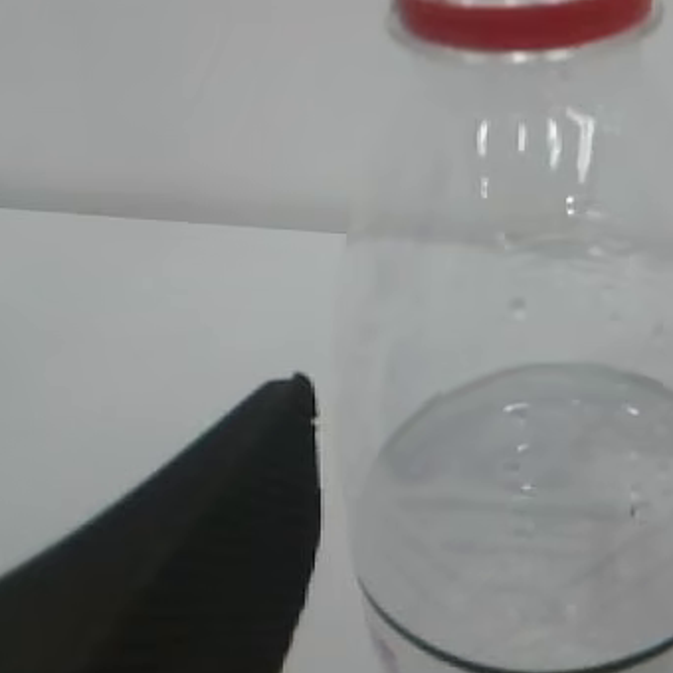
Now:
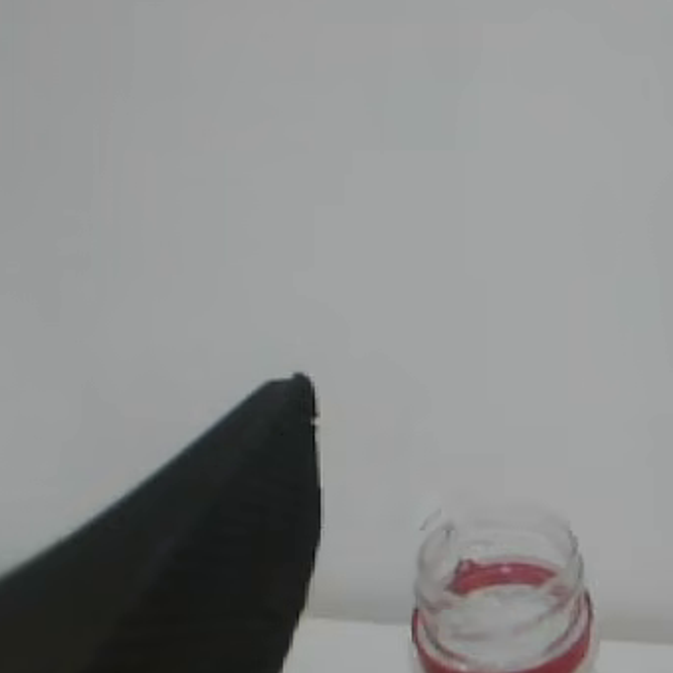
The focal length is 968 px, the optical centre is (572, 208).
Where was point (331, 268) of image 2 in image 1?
out of view
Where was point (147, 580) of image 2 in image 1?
on the gripper
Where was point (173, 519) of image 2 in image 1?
on the gripper
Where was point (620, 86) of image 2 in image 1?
out of view
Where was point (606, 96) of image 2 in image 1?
out of view
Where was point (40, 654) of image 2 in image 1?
on the gripper
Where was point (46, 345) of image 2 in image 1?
out of view
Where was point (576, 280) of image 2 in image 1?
out of view
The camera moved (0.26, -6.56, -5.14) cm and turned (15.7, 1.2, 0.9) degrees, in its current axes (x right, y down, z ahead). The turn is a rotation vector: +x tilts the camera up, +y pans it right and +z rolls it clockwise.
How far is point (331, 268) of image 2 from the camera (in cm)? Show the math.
Same point in image 1: out of view, so can't triangulate
Estimated depth: about 45.3 cm
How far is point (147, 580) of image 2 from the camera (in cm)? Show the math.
Same point in image 1: it moves with the camera, so can't triangulate
Estimated depth: about 7.4 cm
